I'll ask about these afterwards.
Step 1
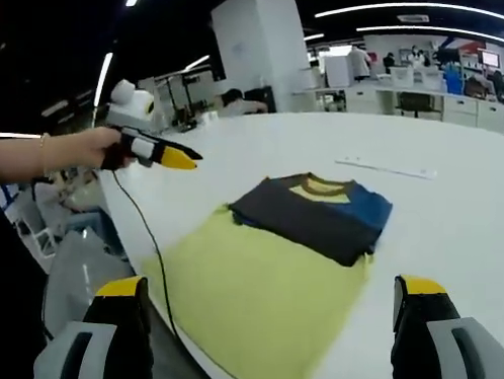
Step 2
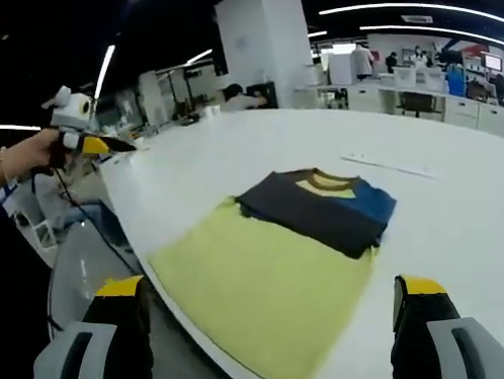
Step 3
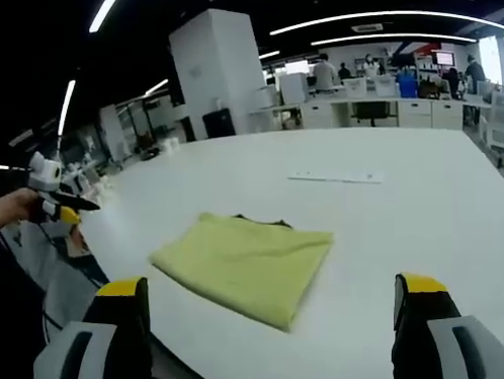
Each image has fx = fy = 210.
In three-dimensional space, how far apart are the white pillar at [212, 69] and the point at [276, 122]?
56.8 inches
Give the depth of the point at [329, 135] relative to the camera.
39.1 inches
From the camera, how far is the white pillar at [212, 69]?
109.6 inches
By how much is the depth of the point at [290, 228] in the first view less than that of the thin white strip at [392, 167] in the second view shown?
3.6 inches
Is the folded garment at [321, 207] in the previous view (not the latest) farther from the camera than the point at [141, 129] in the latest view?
no
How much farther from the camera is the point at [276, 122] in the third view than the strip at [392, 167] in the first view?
123.3 inches
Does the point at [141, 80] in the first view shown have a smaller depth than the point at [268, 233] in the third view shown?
no
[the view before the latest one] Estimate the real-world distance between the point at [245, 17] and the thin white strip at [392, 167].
126.2 inches
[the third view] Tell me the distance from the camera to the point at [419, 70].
138.3 inches
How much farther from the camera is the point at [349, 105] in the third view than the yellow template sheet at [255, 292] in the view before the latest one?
96.9 inches
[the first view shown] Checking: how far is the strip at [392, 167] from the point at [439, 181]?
5.5 inches
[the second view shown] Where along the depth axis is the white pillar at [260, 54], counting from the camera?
104.8 inches
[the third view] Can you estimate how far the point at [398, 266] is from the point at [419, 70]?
234.4 inches
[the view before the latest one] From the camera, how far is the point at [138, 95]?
197.4 inches
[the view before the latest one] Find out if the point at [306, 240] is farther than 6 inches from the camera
yes
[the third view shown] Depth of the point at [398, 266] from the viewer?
10.8 inches
